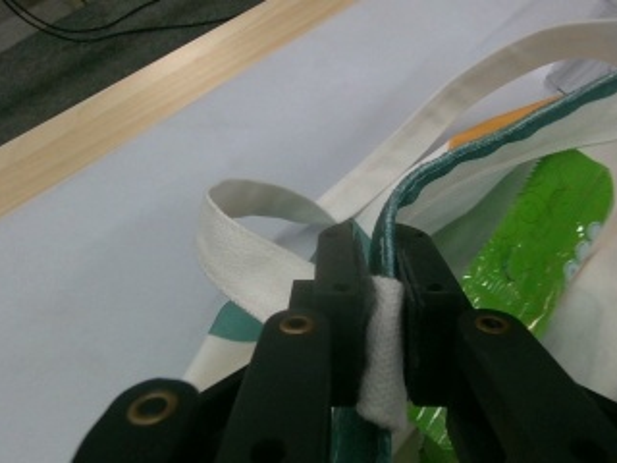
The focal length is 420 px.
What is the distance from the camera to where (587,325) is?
0.746 feet

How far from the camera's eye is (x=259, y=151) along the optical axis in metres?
0.302

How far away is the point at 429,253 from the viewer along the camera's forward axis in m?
0.098

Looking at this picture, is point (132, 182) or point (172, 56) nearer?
point (132, 182)

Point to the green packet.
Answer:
(538,240)

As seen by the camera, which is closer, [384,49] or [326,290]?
[326,290]

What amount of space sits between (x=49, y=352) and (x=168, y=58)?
242 millimetres

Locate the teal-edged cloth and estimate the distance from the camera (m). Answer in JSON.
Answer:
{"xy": [386, 244], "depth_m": 0.113}

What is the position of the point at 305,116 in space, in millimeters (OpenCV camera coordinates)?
(-2, -86, 314)

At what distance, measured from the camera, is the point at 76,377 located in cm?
24.3

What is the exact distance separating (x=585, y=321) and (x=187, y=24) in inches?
50.46

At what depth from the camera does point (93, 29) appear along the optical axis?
3.903 feet

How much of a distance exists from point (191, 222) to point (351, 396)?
21.9 centimetres

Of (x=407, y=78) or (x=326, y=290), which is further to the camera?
(x=407, y=78)

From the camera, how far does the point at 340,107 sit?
1.043 ft

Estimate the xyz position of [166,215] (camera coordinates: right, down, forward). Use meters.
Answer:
(-0.094, -0.011, 0.282)

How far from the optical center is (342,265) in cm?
9.5

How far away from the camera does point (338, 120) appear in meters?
0.313

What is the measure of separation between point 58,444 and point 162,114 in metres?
0.231
